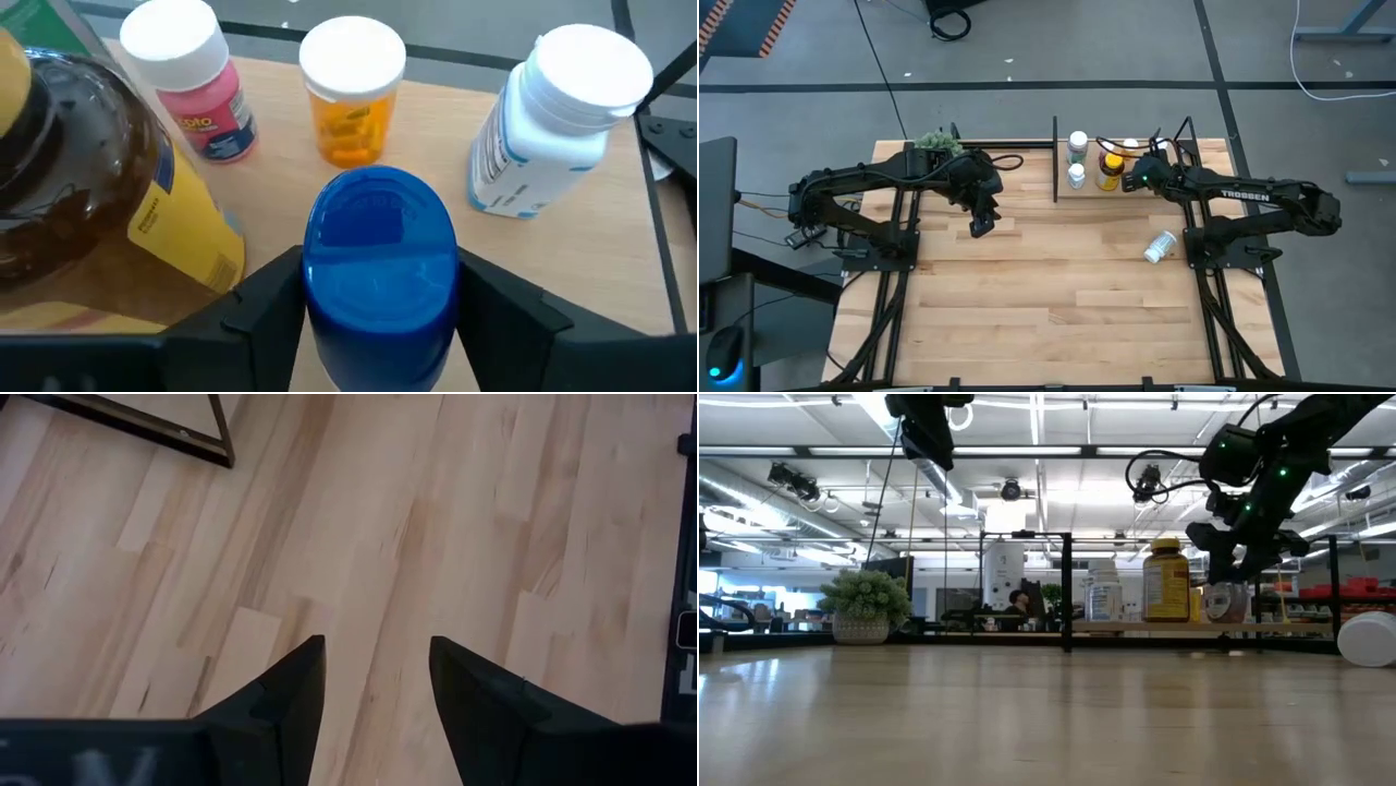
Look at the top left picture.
The scene depth at the wide amber bottle at (99, 207) is 7.8 centimetres.
The scene depth at the white bottle at (555, 121) is 12.7 centimetres.
The scene depth at the orange white-capped bottle at (350, 91) is 13.9 centimetres.
The scene depth at the blue-lidded medicine bottle at (380, 245) is 8.9 centimetres.
The scene depth at the pink white-capped bottle at (197, 76) is 14.6 centimetres.
